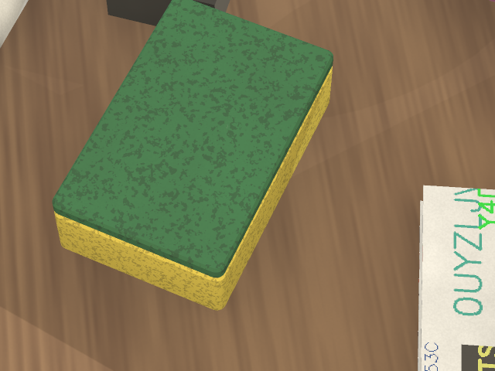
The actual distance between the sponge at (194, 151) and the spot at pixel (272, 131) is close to 3 centimetres.
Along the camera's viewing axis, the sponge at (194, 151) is 56 centimetres out.
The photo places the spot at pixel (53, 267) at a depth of 57 centimetres.
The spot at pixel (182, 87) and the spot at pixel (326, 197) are 7 centimetres apart.
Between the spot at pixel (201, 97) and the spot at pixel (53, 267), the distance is 8 centimetres.
